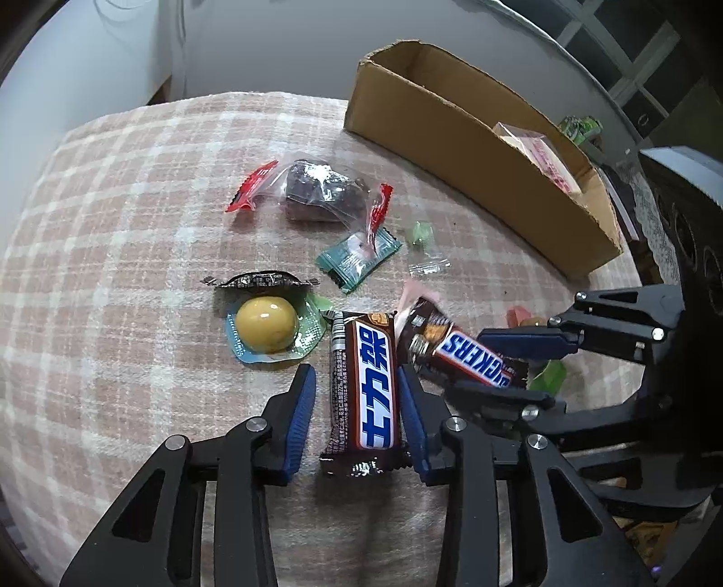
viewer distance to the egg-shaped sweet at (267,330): 111 mm
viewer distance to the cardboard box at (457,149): 162 mm
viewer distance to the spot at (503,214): 190 mm
